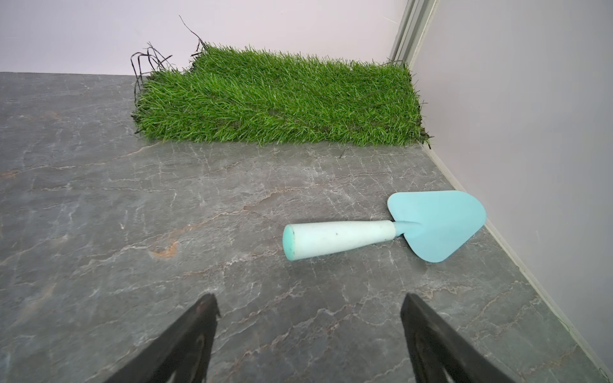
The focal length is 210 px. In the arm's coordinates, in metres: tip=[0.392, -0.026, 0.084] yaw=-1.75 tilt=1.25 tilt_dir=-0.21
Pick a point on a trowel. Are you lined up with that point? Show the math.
Trowel: pixel (381, 232)
Going straight down, the gripper lands at: (300, 344)
Error right in the image ≈ 0.069 m
Error up in the image ≈ 0.077 m
Image right, in the arm's axes = (cos(yaw), sin(yaw)) = (cos(-1.75), sin(-1.75)) = (-0.178, -0.984)
Image up, in the arm's axes = (-sin(yaw), cos(yaw)) = (0.984, -0.178)
Move = error right × image right + error up × image up = 0.069 × (-0.178, -0.984) + 0.077 × (0.984, -0.178) = (0.063, -0.082) m
Target = tip + move = (0.392, -0.026) + (0.063, -0.082) = (0.455, -0.108) m
Length of the move = √(0.063² + (-0.082)²) = 0.103 m
Lined up (within 0.02 m)? 0.103 ≥ 0.02, so no
